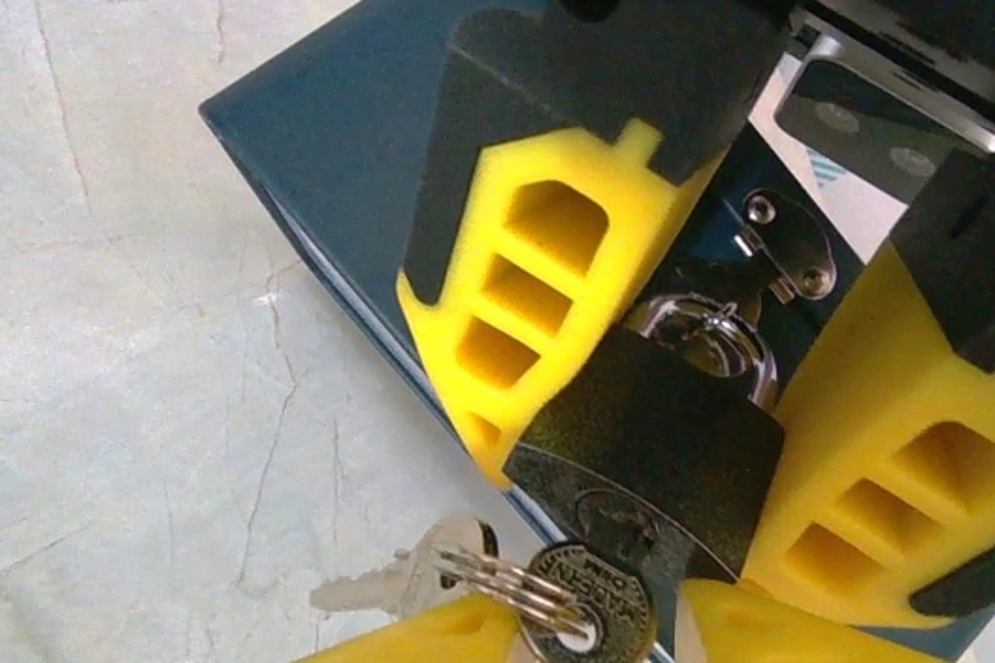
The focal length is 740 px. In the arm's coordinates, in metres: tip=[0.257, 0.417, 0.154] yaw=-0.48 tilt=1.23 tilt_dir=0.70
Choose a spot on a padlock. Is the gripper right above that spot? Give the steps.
Padlock: at (651, 454)
Going straight down, the gripper lands at: (606, 621)
Gap right in the image ~ -0.006 m (measured in the arm's xy plane; from this camera angle, the point appears right of the landing spot)
Gap up in the image ~ 0.016 m
Image right, in the arm's axes = (cos(yaw), sin(yaw)) = (cos(-0.48), sin(-0.48)) = (0.887, -0.462)
Image up, in the arm's axes = (-sin(yaw), cos(yaw)) = (0.462, 0.887)
Move = gap right * image right + gap up * image up = -0.006 * (0.887, -0.462) + 0.016 * (0.462, 0.887) = (0.002, 0.017) m
Goal = tip + move = (0.257, 0.417) + (0.002, 0.017) = (0.259, 0.434) m
Distance to move = sqrt(0.002**2 + 0.017**2) = 0.017 m
Lined up (within 0.02 m)? 0.017 < 0.02, so yes
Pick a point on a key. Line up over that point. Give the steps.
Key: at (587, 611)
Going straight down, the gripper lands at: (606, 621)
Gap right in the image ~ -0.008 m
Gap up in the image ~ -0.001 m
Image right, in the arm's axes = (cos(yaw), sin(yaw)) = (cos(-0.48), sin(-0.48)) = (0.887, -0.462)
Image up, in the arm's axes = (-sin(yaw), cos(yaw)) = (0.462, 0.887)
Move = gap right * image right + gap up * image up = -0.008 * (0.887, -0.462) + (-0.001) * (0.462, 0.887) = (-0.008, 0.003) m
Goal = tip + move = (0.257, 0.417) + (-0.008, 0.003) = (0.249, 0.420) m
Distance to move = sqrt((-0.008)**2 + 0.003**2) = 0.009 m
Lined up already (within 0.02 m)? 0.009 < 0.02, so yes
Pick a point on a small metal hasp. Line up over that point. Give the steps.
Small metal hasp: at (782, 247)
Going straight down, the gripper lands at: (606, 621)
Gap right in the image ~ 0.017 m
Gap up in the image ~ 0.057 m
Image right, in the arm's axes = (cos(yaw), sin(yaw)) = (cos(-0.48), sin(-0.48)) = (0.887, -0.462)
Image up, in the arm's axes = (-sin(yaw), cos(yaw)) = (0.462, 0.887)
Move = gap right * image right + gap up * image up = 0.017 * (0.887, -0.462) + 0.057 * (0.462, 0.887) = (0.041, 0.043) m
Goal = tip + move = (0.257, 0.417) + (0.041, 0.043) = (0.298, 0.460) m
Distance to move = sqrt(0.041**2 + 0.043**2) = 0.059 m
Lined up already (within 0.02 m)? 0.059 >= 0.02, so no
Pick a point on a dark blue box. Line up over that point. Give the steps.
Dark blue box: at (360, 134)
Going straight down, the gripper lands at: (606, 621)
Gap right in the image ~ -0.037 m
Gap up in the image ~ 0.076 m
Image right, in the arm's axes = (cos(yaw), sin(yaw)) = (cos(-0.48), sin(-0.48)) = (0.887, -0.462)
Image up, in the arm's axes = (-sin(yaw), cos(yaw)) = (0.462, 0.887)
Move = gap right * image right + gap up * image up = -0.037 * (0.887, -0.462) + 0.076 * (0.462, 0.887) = (0.002, 0.085) m
Goal = tip + move = (0.257, 0.417) + (0.002, 0.085) = (0.259, 0.502) m
Distance to move = sqrt(0.002**2 + 0.085**2) = 0.085 m
Lined up already (within 0.02 m)? 0.085 >= 0.02, so no
